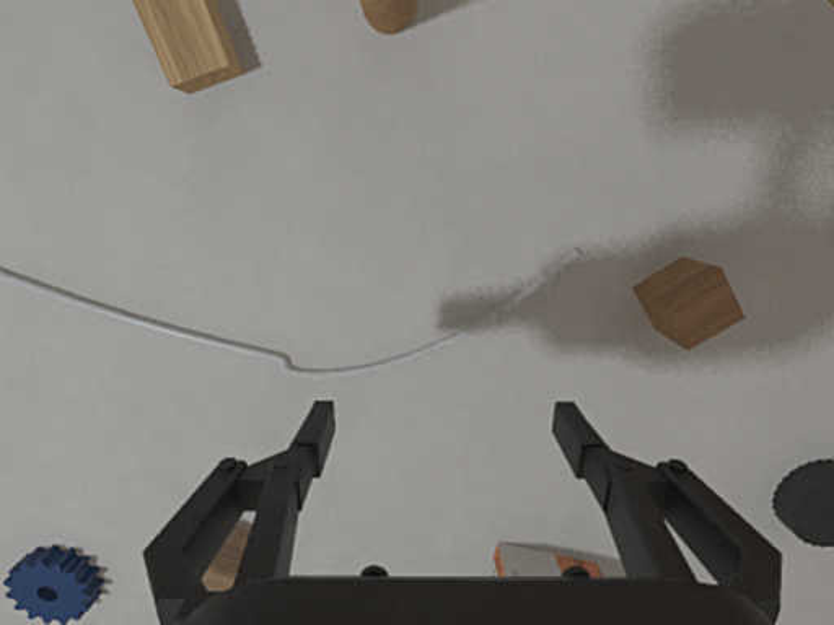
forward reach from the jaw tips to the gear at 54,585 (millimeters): 71
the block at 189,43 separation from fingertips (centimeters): 18.7
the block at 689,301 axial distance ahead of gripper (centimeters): 5.9
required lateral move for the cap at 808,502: right
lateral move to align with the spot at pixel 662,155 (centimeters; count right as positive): 11.2
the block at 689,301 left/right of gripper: right
